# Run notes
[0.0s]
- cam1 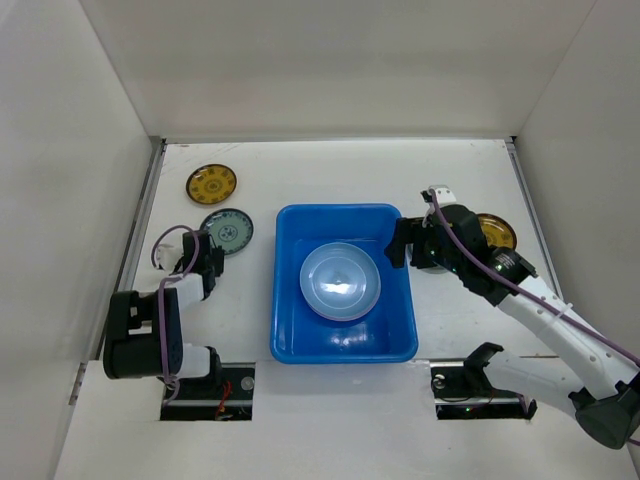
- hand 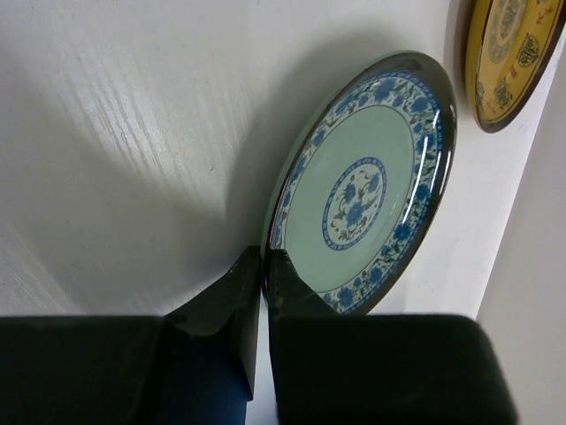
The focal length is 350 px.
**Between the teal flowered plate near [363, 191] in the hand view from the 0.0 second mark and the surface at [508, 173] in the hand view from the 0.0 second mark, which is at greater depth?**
The surface at [508, 173] in the hand view from the 0.0 second mark

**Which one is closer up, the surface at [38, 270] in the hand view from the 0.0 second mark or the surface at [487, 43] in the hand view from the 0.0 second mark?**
The surface at [38, 270] in the hand view from the 0.0 second mark

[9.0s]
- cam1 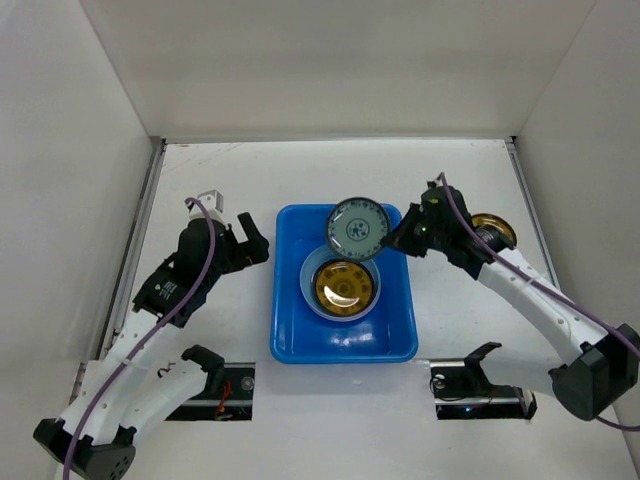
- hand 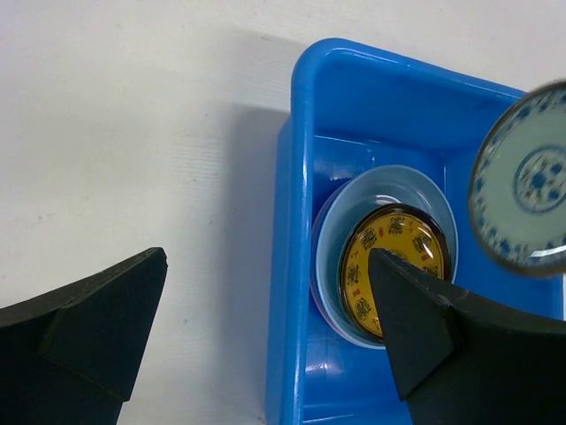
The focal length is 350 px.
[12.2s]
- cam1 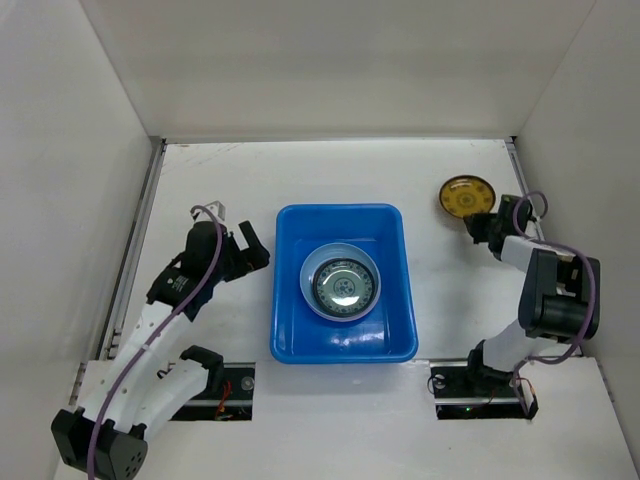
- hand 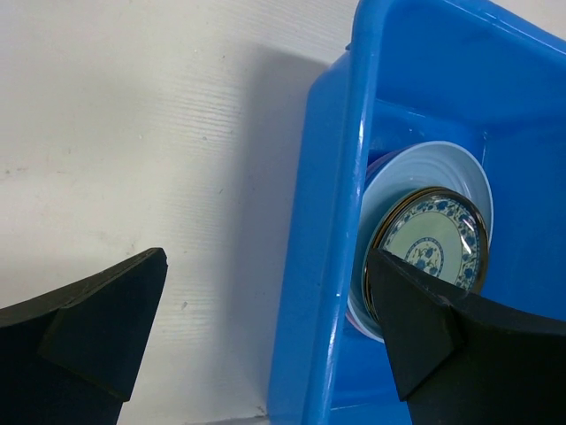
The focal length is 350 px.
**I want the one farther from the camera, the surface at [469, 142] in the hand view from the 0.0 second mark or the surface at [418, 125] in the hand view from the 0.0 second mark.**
The surface at [469, 142] in the hand view from the 0.0 second mark

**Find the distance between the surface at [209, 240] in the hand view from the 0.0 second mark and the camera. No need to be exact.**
13 cm

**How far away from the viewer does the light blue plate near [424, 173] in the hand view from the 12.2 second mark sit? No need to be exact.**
33 cm

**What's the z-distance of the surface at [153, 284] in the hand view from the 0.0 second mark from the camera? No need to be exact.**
12 cm

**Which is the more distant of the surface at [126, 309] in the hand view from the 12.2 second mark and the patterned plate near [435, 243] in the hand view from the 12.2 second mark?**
The patterned plate near [435, 243] in the hand view from the 12.2 second mark

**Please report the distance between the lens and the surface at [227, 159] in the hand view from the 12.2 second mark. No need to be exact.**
29 cm

